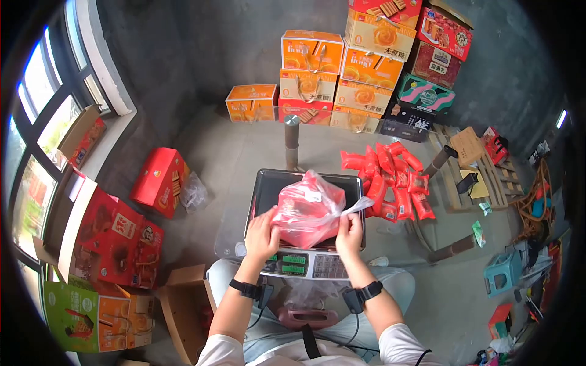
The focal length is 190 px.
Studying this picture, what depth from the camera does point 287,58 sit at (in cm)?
109.7

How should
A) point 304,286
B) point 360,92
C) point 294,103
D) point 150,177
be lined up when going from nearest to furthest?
point 304,286 < point 150,177 < point 360,92 < point 294,103

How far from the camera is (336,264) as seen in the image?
1.630ft

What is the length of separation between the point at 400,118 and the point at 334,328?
1514 mm

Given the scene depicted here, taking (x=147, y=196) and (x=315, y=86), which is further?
(x=315, y=86)

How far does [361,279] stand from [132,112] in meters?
1.555

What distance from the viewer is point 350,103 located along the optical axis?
1297 mm

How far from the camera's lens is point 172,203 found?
1.059 m

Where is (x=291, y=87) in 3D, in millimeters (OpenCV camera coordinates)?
(-1, -655, 1250)

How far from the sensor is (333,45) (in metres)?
0.947

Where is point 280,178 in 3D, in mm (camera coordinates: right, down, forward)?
(-36, 1, 600)

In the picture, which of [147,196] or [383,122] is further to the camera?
[383,122]

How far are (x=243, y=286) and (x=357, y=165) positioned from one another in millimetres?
582

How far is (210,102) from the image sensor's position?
1631 mm

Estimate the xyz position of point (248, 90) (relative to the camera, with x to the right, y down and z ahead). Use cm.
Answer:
(-36.5, -73.4, 141.8)

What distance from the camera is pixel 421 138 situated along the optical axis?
155.6cm

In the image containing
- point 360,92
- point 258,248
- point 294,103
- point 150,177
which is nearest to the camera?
point 258,248

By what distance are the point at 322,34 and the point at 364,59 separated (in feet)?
1.175

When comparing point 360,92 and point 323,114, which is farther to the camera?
point 323,114

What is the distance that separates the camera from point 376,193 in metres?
0.577

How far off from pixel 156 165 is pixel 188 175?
0.809 feet

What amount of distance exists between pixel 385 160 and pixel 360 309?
1.678 feet

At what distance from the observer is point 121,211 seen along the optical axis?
25.89 inches
